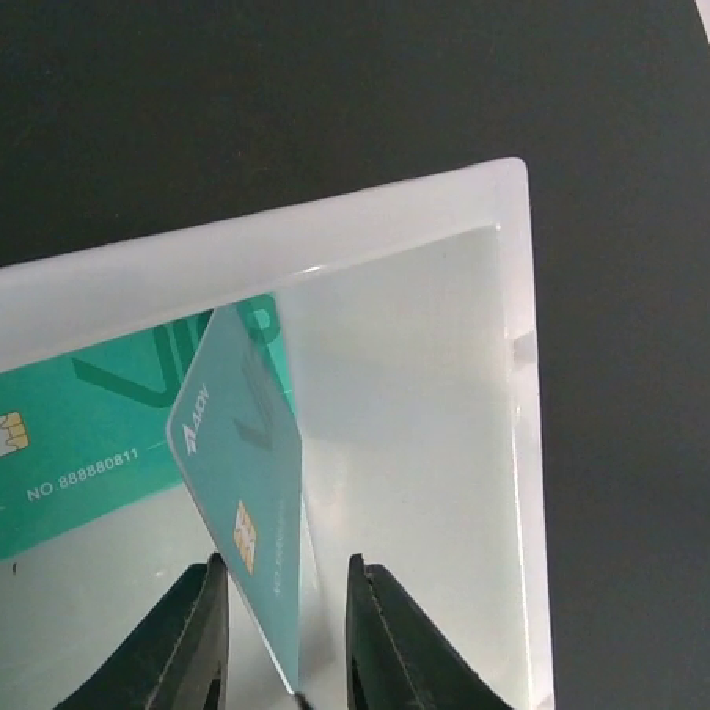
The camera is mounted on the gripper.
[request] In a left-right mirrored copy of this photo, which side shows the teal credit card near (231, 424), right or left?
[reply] right
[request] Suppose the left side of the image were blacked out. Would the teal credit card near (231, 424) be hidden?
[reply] yes
